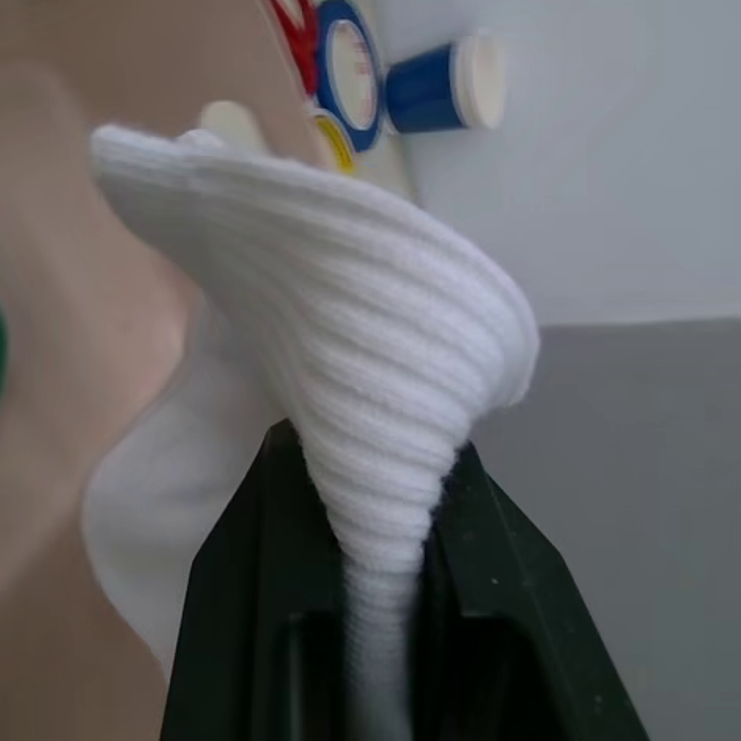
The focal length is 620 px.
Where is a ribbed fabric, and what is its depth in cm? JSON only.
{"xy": [387, 332], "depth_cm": 5.9}
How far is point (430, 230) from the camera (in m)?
0.06
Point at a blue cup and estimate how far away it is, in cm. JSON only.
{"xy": [450, 87], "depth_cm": 48.1}
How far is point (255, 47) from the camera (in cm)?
20.6
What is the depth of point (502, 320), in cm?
6.2
